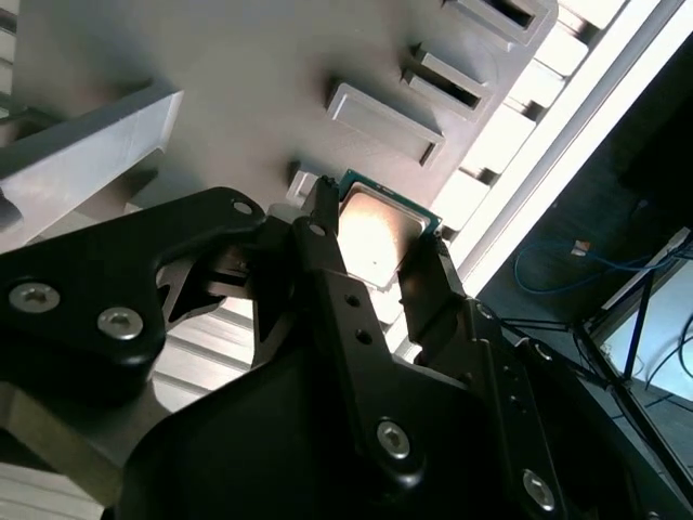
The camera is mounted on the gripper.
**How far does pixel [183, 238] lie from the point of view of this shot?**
Estimated at 8.9 centimetres.

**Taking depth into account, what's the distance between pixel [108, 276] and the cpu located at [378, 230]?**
It comes to 9.3 centimetres.

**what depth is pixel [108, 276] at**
The camera is 7.2 centimetres from pixel [108, 276].

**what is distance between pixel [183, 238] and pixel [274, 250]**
My estimate is 2.5 centimetres.

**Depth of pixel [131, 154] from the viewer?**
Looks like 18.5 centimetres.

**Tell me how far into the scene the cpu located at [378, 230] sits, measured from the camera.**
14.8 centimetres.

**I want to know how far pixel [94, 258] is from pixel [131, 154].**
Somewhere around 13.0 centimetres.

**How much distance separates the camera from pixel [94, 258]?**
Roughly 7.4 centimetres.

